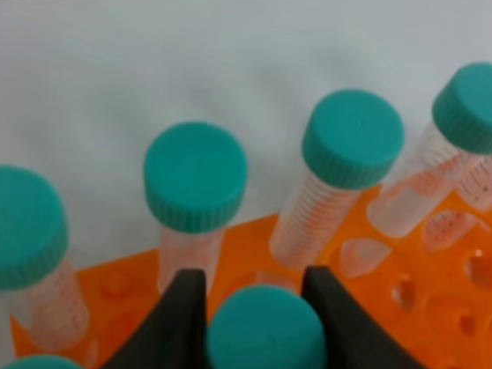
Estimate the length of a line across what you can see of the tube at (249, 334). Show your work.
True span ≈ 2.0 cm
Opposite edges: (207, 334), (324, 334)
Apparent span = 324 − 207 = 117 px
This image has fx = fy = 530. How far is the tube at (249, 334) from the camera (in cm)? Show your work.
Distance from the camera = focal length × true span / apparent span = 530 × 2.0 / 117 = 9.1 cm
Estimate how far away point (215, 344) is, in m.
0.091
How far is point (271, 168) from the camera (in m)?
0.254
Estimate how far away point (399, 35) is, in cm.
31.6
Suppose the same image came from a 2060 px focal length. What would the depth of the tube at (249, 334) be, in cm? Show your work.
Distance from the camera = focal length × true span / apparent span = 2060 × 2.0 / 117 = 35.2 cm
